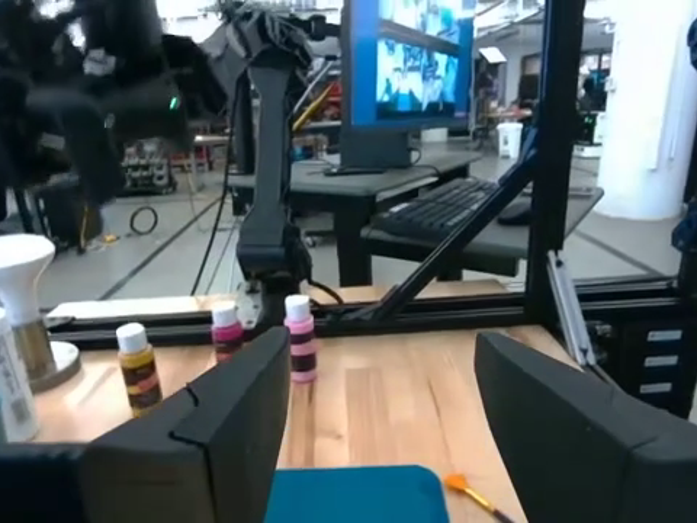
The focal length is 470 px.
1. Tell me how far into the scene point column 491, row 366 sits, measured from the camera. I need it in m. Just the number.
0.097
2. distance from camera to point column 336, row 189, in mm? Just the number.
948
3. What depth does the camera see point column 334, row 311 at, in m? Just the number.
0.674
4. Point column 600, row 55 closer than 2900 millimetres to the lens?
no
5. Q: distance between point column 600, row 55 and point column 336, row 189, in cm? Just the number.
470.1
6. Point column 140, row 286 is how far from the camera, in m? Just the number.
3.162
